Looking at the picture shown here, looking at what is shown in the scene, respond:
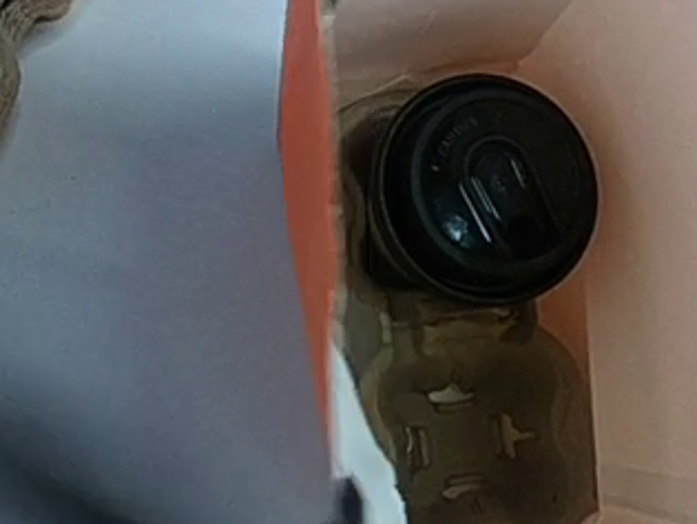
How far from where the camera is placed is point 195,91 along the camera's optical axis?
37.8cm

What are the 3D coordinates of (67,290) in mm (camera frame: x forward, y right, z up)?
(357, -140, -12)

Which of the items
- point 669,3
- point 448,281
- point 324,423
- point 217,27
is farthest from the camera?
point 217,27

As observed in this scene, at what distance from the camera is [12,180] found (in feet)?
1.197

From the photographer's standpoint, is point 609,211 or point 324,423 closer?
point 609,211

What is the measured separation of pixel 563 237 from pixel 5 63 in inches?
10.00

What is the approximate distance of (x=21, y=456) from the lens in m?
0.342

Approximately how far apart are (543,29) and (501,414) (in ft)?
0.579

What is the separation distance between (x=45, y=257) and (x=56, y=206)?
1.03 inches

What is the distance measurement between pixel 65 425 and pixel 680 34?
31.5 cm

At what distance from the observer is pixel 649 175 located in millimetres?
251

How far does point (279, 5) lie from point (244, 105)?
0.061 m

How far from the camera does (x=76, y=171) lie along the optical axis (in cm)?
36.7

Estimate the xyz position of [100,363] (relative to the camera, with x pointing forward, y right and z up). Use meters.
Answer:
(0.352, -0.121, -0.048)

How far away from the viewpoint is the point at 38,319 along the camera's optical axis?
13.93 inches

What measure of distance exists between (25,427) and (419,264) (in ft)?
0.707

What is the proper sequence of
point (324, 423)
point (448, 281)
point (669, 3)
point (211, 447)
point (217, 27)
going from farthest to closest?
point (217, 27)
point (211, 447)
point (324, 423)
point (448, 281)
point (669, 3)

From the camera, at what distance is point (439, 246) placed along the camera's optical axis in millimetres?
263

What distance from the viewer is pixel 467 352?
344 millimetres

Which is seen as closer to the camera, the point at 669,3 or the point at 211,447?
the point at 669,3

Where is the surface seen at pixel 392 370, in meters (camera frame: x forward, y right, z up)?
(0.347, 0.020, -0.050)

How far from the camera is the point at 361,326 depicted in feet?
1.132

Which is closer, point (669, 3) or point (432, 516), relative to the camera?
point (669, 3)
